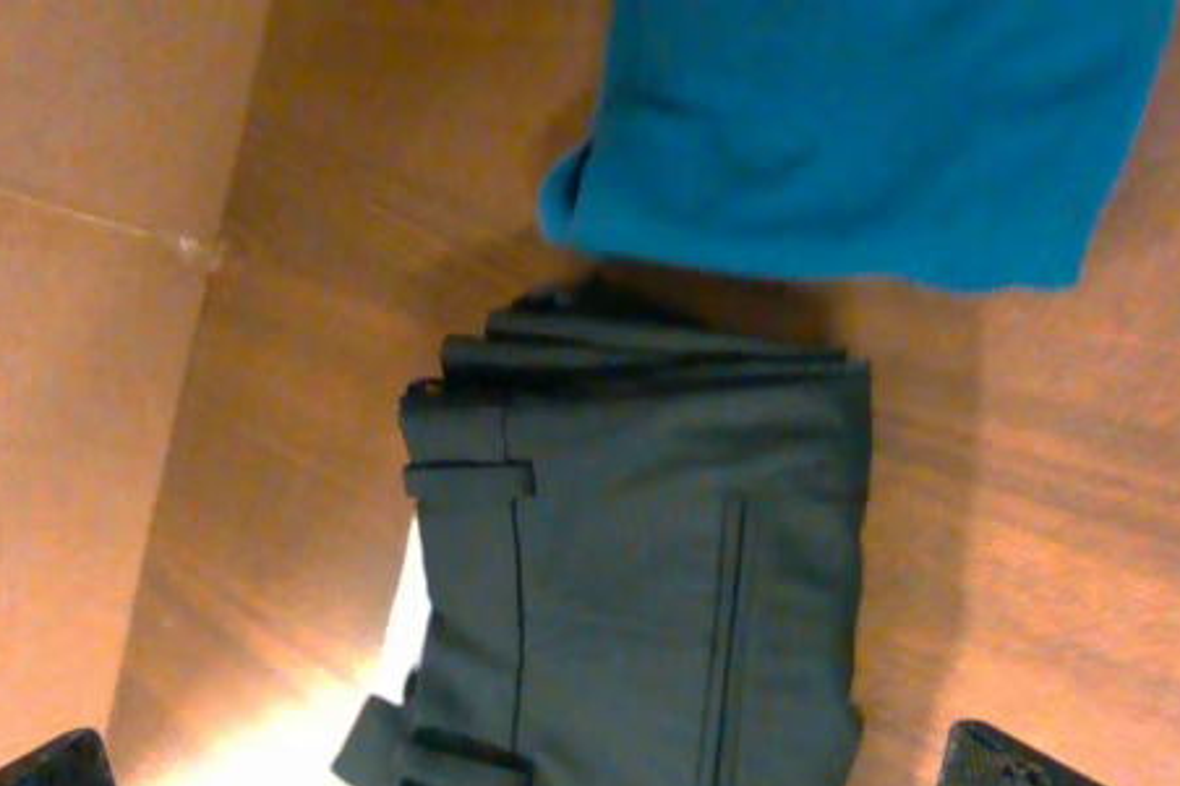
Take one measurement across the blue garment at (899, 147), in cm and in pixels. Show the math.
Physical size ≈ 18.8 cm
Endpoints: (575, 147), (1129, 147)
Size in the image = 1129 − 575 = 554 px
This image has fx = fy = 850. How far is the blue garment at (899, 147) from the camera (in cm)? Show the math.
Distance from the camera = focal length × physical size ÷ size in the image = 850 × 18.8 ÷ 554 = 28.8 cm
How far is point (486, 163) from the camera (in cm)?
41.7
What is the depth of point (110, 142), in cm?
46.1
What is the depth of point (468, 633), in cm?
34.3
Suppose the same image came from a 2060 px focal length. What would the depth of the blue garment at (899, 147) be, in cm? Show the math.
Distance from the camera = focal length × physical size ÷ size in the image = 2060 × 18.8 ÷ 554 = 69.9 cm
